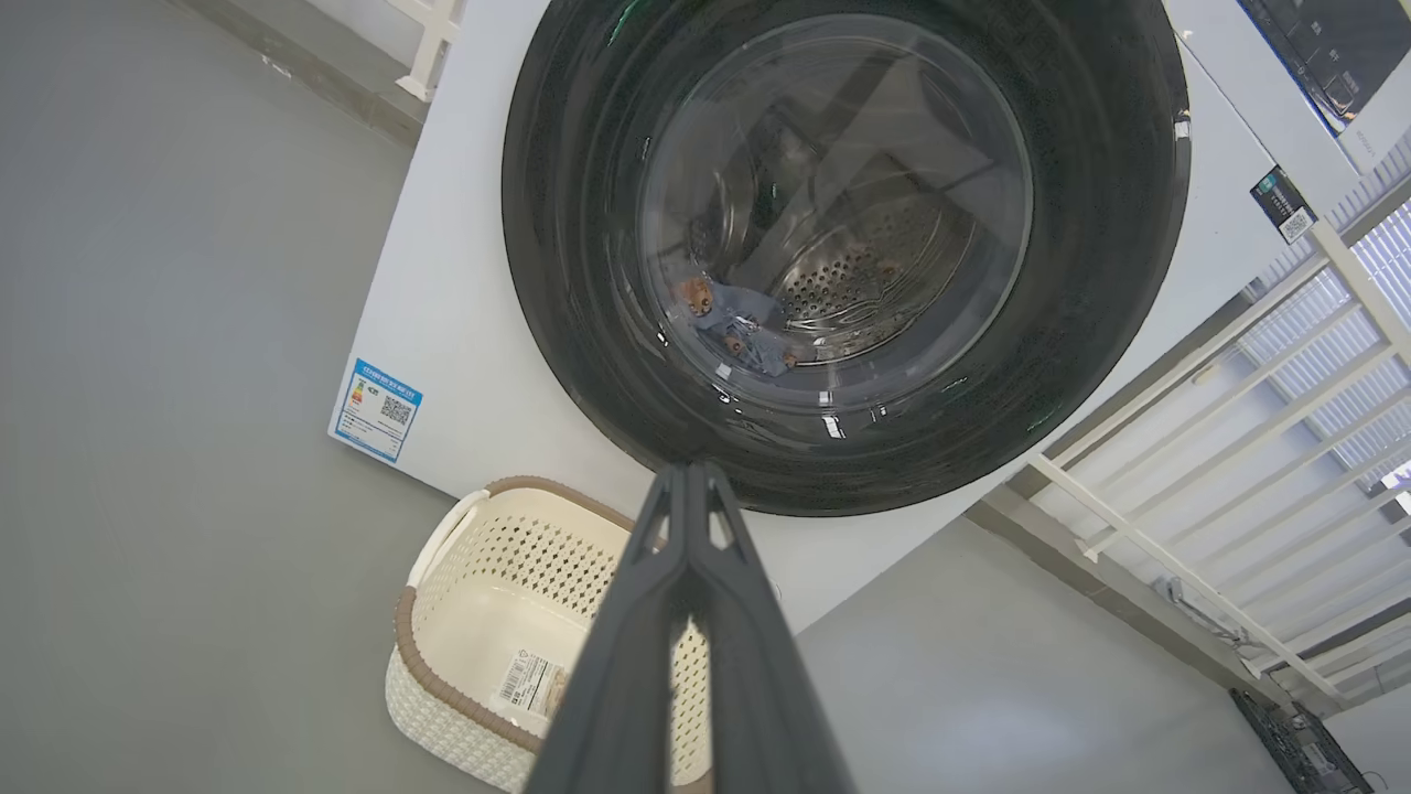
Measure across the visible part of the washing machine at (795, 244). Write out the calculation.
Physical span ≈ 57.9 cm
Opposite edges: (435, 103), (1132, 376)
Apparent span = √((1132 − 435)² + (376 − 103)²) = 749 px
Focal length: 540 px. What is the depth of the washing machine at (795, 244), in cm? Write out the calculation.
Depth = focal length × physical span ÷ apparent span = 540 × 57.9 ÷ 749 = 41.7 cm
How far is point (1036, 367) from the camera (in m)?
0.405
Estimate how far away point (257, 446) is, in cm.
50.4
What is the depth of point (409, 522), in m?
0.539
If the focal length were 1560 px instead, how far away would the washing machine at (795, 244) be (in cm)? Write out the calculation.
Depth = focal length × physical span ÷ apparent span = 1560 × 57.9 ÷ 749 = 120.6 cm
